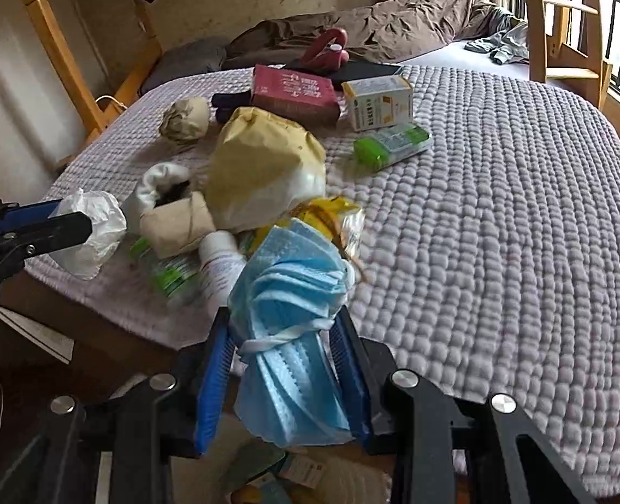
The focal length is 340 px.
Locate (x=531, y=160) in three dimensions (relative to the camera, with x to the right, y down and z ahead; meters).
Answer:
(0.195, -0.077, 0.240)

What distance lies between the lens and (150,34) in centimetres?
164.6

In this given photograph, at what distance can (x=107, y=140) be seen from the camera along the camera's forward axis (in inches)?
15.60

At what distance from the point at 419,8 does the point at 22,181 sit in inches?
86.55

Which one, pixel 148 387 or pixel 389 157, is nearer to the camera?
pixel 148 387

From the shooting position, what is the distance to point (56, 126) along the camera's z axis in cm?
125.0

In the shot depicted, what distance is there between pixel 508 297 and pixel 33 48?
197.7 cm

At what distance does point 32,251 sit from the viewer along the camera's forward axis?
11.9cm

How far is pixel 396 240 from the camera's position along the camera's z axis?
21.3 cm

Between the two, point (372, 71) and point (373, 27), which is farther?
point (373, 27)

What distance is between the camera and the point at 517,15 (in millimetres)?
1671

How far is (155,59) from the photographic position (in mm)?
1651

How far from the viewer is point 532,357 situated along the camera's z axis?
148mm

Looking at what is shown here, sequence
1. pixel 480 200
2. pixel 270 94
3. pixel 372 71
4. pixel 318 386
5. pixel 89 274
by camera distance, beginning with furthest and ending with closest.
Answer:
1. pixel 372 71
2. pixel 270 94
3. pixel 480 200
4. pixel 89 274
5. pixel 318 386

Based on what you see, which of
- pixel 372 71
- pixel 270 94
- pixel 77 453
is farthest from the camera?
pixel 372 71

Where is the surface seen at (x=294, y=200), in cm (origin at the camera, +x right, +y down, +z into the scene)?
(-0.9, -3.1, 19.9)

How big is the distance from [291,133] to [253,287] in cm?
15.0

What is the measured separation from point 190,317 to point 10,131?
1.50 meters

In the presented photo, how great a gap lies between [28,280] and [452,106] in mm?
473

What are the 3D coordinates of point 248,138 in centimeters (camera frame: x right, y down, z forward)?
(-4.1, -7.7, 21.8)

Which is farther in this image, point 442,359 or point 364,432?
point 442,359

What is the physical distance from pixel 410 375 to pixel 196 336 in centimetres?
14.9

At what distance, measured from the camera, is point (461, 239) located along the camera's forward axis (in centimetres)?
20.4
